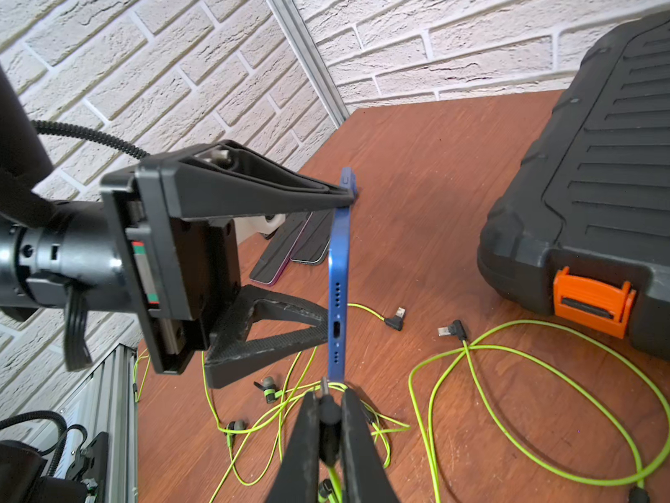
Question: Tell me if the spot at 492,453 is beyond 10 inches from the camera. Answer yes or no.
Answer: no

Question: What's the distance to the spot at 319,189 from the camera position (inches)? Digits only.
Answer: 5.9

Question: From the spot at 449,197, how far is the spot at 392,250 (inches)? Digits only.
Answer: 3.7

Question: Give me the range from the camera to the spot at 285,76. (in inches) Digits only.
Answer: 25.6

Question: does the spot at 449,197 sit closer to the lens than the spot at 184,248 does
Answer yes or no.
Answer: no

